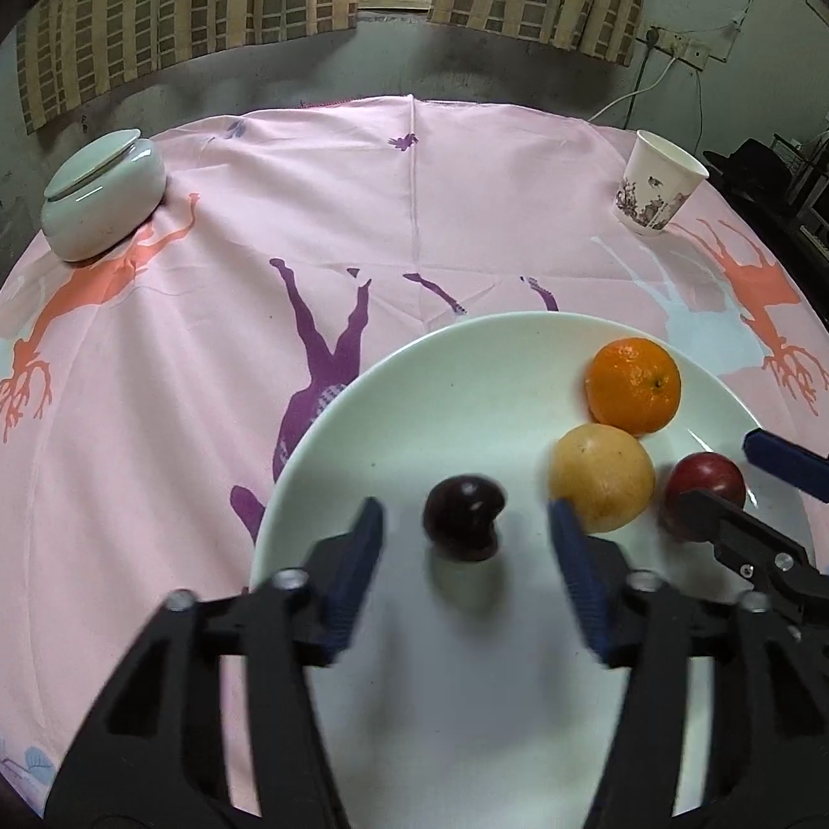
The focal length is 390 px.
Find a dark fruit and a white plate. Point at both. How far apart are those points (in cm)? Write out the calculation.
Dark fruit: at (463, 505), depth ≈ 12.9 cm
White plate: at (467, 706), depth ≈ 11.6 cm
Gap across the image ≈ 8.0 cm
Depth gap = 12.9 − 11.6 = 1.3 cm
Distance = √(gap across the image² + depth gap²) = √(8.0² + 1.3²) = 8.1 cm
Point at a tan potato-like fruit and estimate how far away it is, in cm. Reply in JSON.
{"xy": [601, 467], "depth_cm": 14.1}
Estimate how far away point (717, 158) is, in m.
0.823
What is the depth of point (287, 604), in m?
0.068
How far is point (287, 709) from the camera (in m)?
0.042
